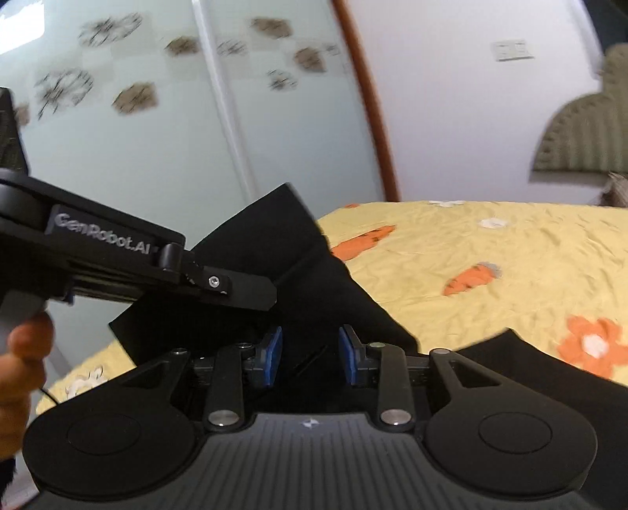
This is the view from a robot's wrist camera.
From the surface at (170,142) to the surface at (479,117) it is 47.8 inches.
By my estimate, the surface at (501,49) is 30.5 inches from the camera.
Out of the surface at (510,127) and the surface at (224,30), the one further from the camera is the surface at (510,127).
